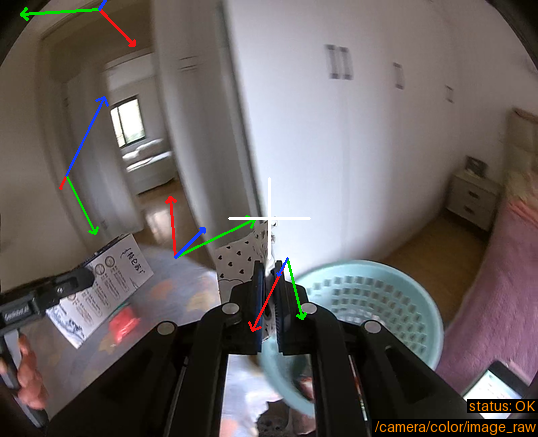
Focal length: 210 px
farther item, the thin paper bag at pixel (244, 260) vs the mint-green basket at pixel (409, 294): the mint-green basket
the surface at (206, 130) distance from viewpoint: 988 mm
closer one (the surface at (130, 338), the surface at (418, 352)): the surface at (418, 352)
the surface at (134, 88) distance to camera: 3455 mm
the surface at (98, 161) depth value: 1643 mm
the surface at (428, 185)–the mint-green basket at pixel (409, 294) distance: 1314 mm
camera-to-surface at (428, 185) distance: 1143 mm
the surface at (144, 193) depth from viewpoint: 3325 mm
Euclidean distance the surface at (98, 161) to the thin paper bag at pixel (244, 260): 2461 mm
